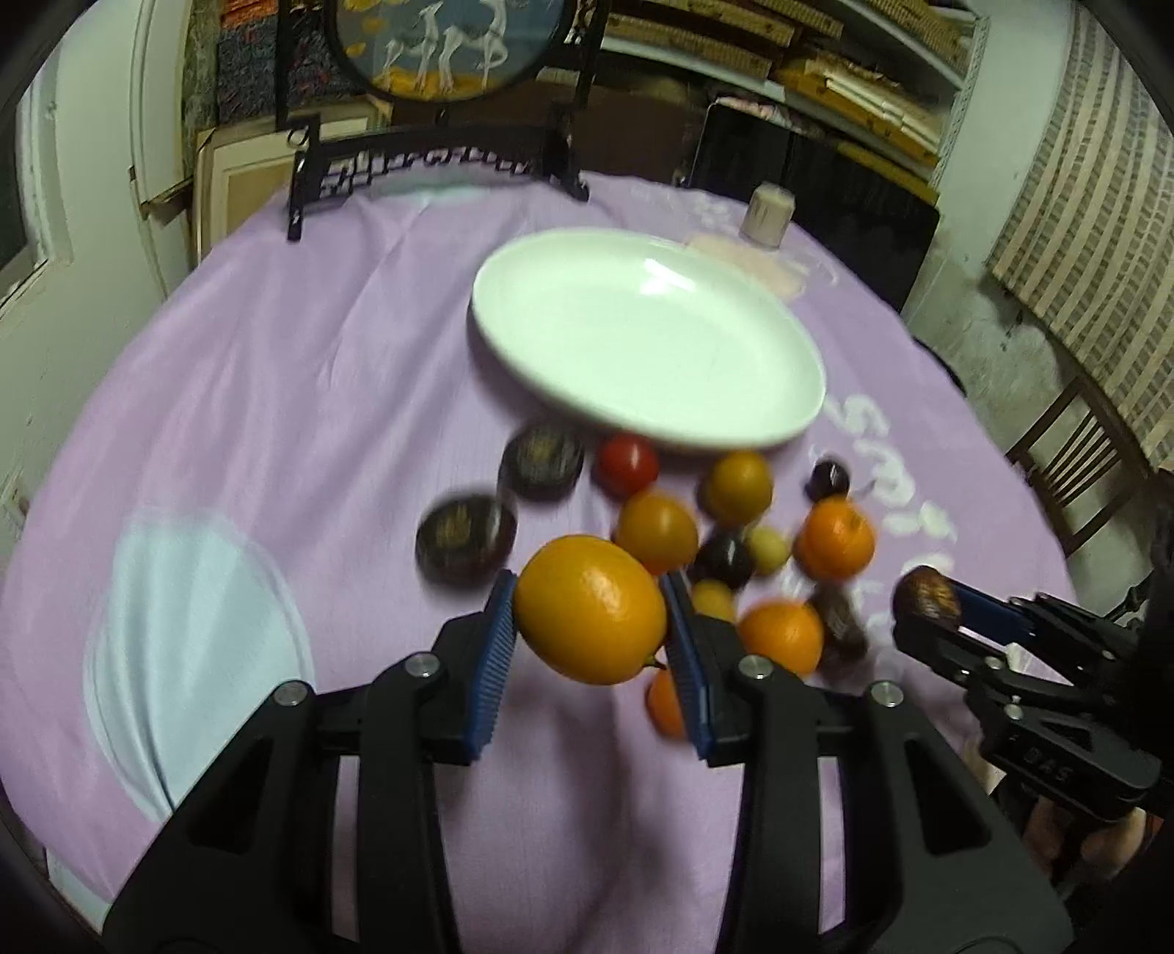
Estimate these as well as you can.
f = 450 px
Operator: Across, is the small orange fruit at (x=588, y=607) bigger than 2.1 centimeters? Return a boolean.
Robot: True
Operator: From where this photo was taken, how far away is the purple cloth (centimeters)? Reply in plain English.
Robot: Close to 23.0 centimeters.
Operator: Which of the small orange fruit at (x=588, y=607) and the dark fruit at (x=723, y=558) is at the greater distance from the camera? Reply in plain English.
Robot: The dark fruit is deeper.
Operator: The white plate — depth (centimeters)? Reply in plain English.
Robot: Somewhere near 31.7 centimeters.
